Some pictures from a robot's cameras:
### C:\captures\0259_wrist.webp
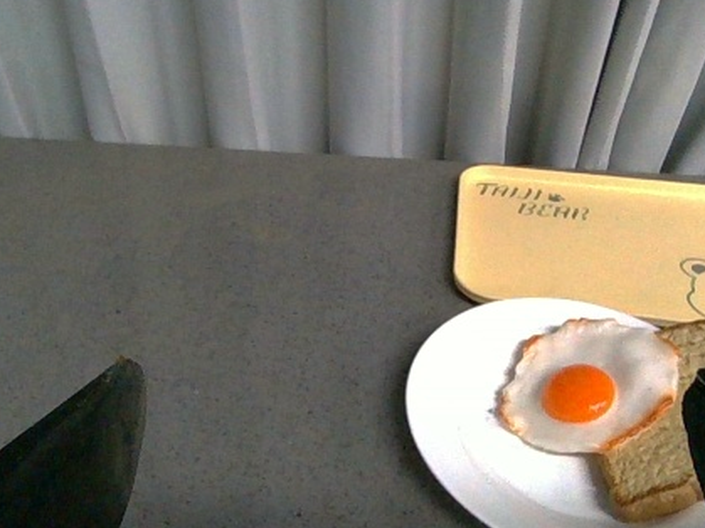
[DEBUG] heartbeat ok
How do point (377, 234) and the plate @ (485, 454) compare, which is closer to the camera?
The plate @ (485, 454)
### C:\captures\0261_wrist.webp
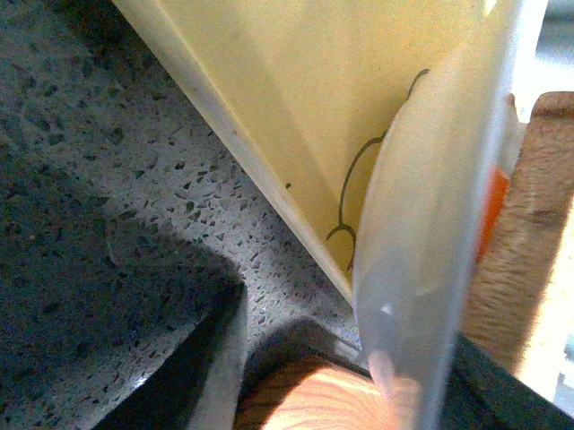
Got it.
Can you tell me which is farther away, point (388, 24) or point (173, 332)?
Point (388, 24)
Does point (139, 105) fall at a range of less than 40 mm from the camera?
Nope
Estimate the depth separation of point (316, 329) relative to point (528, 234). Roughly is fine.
Approx. 27 mm
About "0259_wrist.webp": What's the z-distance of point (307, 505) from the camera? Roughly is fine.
Approx. 360 mm
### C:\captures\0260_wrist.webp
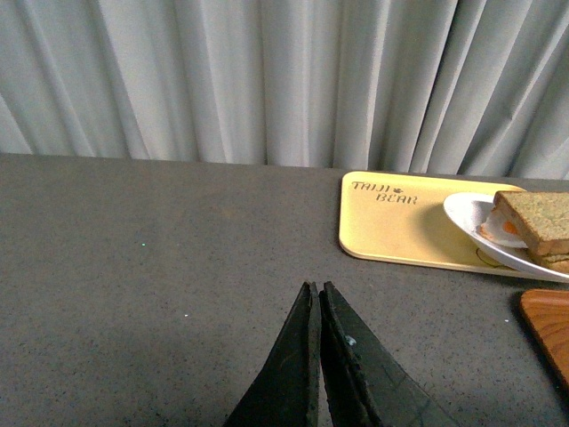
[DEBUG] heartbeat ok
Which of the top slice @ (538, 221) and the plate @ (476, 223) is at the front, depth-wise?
The top slice
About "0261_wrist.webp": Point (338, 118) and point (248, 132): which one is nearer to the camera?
Point (248, 132)
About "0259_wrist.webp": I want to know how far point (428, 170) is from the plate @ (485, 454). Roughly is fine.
Approx. 379 mm
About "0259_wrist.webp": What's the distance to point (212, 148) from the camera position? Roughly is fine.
Approx. 745 mm
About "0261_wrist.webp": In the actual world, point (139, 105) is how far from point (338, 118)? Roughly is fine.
Approx. 59 mm
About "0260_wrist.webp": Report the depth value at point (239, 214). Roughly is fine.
Approx. 539 mm
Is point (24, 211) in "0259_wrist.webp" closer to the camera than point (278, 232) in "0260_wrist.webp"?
Nope
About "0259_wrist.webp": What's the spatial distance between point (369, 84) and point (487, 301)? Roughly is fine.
Approx. 278 mm
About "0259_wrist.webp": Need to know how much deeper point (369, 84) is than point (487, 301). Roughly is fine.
Approx. 163 mm
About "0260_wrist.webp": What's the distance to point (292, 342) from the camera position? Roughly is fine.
Approx. 73 mm
